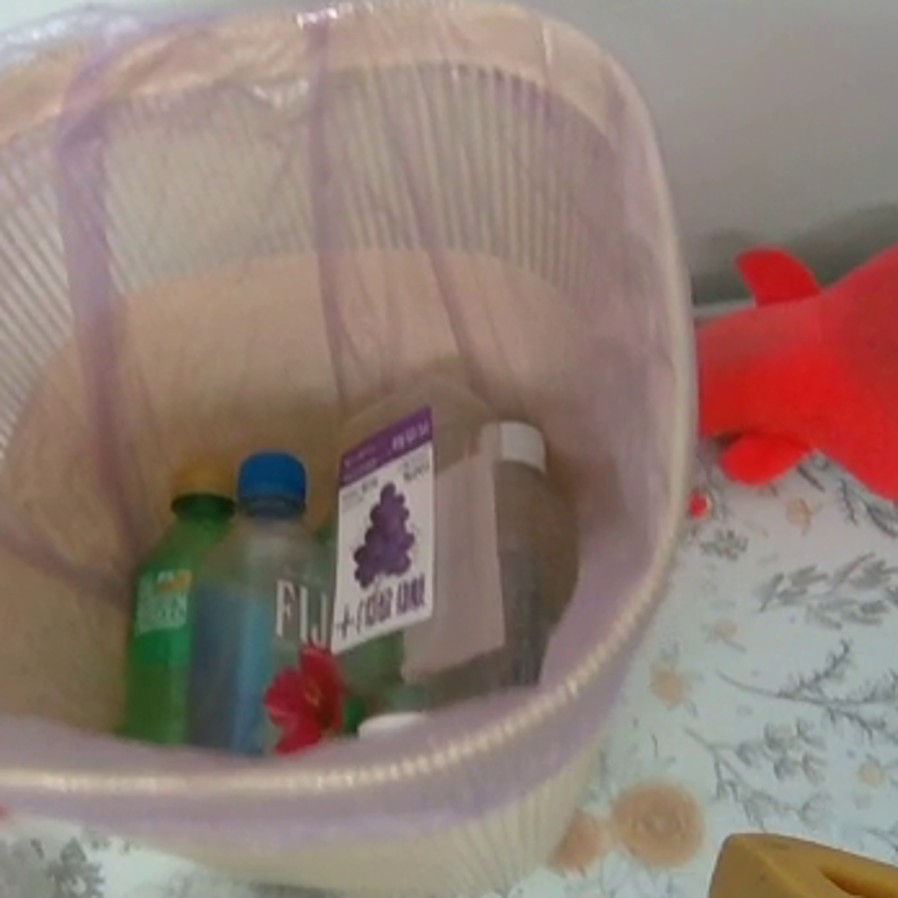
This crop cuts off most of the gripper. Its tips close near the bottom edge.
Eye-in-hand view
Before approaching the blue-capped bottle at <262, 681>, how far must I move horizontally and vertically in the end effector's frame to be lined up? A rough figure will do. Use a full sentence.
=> The in-plane displacement from the gripper axis to the blue-capped bottle at <262, 681> amounts to 0.02 m left and 0.15 m down.
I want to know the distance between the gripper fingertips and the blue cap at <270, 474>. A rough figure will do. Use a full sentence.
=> The blue cap at <270, 474> sits 0.35 m from the gripper's fingertips.
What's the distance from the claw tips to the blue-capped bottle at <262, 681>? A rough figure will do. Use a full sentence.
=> The blue-capped bottle at <262, 681> lies roughly 0.29 m from the fingertips.
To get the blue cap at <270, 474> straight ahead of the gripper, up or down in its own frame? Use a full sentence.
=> To aim directly at the blue cap at <270, 474>, the end effector must shift, in its own frame, down.
